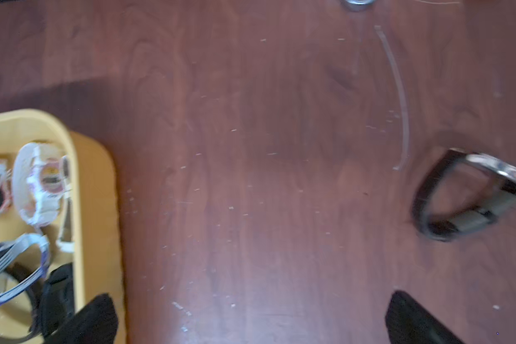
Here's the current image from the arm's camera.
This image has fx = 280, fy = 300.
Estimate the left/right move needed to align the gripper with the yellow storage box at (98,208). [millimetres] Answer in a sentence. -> The off-center distance of the yellow storage box at (98,208) from the gripper centerline is 124 millimetres to the left.
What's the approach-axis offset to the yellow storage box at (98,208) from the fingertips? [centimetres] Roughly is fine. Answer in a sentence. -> The remaining forward travel before the fingers are even with the yellow storage box at (98,208) is 11 centimetres.
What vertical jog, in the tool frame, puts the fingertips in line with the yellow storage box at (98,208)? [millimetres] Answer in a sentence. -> The up/down move of the end effector in its own frame that lines it up with the yellow storage box at (98,208) is 47 millimetres down.
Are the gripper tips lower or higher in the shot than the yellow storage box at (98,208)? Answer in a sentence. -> The gripper tips are lower in the shot.
